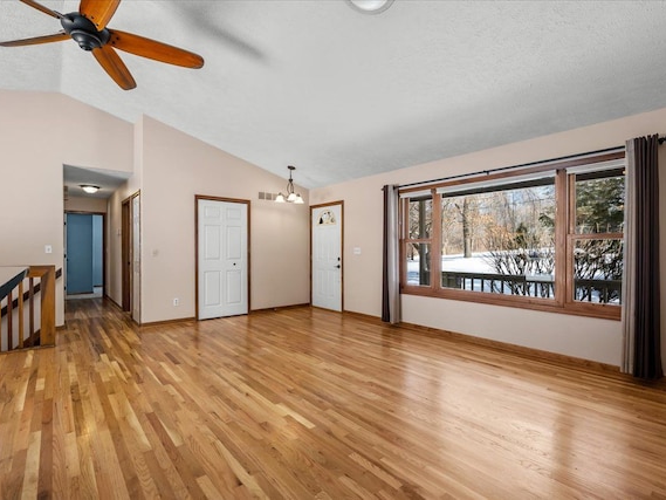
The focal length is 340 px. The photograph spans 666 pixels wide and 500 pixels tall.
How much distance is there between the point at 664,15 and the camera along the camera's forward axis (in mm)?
2289

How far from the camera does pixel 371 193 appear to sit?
585cm

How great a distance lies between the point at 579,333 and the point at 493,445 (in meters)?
2.23

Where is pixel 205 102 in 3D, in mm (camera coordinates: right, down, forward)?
(-1697, -1958, 4400)

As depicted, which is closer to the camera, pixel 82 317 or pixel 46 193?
pixel 46 193

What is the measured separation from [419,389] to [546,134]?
10.3 ft

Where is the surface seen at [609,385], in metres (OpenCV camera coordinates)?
(2.50, 1.23, 3.11)

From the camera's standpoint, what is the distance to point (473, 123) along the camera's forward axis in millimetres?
3845

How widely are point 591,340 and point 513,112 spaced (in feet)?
8.25

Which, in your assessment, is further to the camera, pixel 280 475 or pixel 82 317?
pixel 82 317

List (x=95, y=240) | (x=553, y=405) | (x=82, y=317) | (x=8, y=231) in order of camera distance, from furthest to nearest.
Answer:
(x=95, y=240) → (x=82, y=317) → (x=8, y=231) → (x=553, y=405)

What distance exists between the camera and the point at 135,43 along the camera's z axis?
2.40m

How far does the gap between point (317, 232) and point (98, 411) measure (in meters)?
4.96

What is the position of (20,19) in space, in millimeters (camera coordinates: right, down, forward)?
(-3094, -2283, 3232)

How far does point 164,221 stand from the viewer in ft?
17.4

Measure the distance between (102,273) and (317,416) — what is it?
8.95 metres

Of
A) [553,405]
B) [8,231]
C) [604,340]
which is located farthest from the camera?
[8,231]

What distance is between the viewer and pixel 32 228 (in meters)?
4.83

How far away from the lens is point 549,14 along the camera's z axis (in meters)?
2.39

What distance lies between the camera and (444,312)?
484cm

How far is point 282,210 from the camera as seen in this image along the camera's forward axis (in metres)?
6.72

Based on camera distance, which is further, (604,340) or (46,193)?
(46,193)

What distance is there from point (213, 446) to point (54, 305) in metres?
3.57
